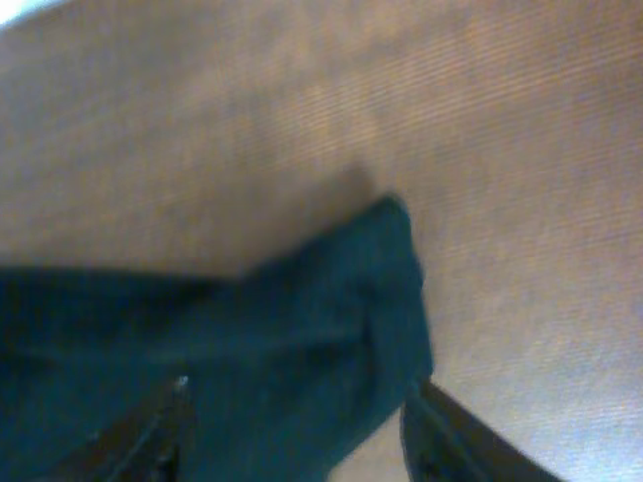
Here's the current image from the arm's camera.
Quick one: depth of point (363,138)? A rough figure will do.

0.21 m

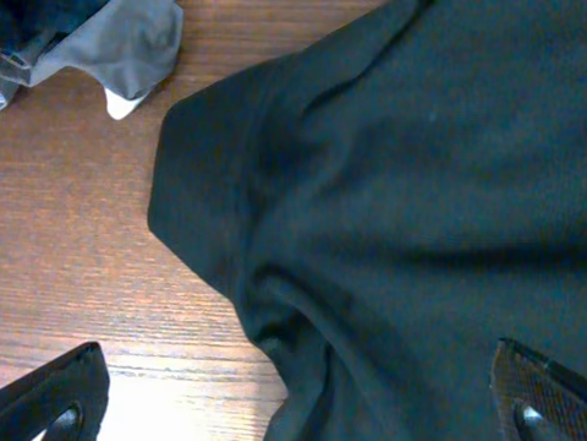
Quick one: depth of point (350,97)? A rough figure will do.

0.21 m

